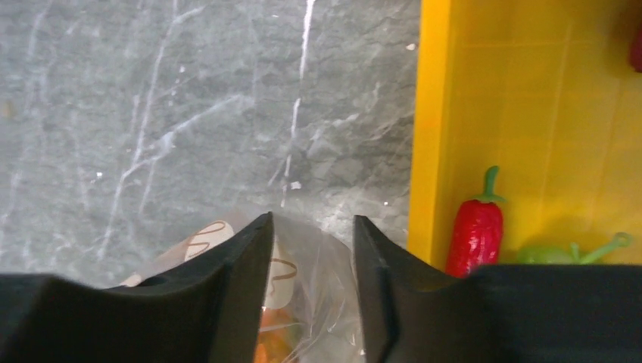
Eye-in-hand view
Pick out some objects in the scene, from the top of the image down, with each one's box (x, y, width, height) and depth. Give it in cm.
yellow plastic crate: [408, 0, 234, 268]; 17.9 cm
red chili pepper: [446, 166, 59, 112]; 18.2 cm
green pepper: [517, 232, 116, 33]; 18.3 cm

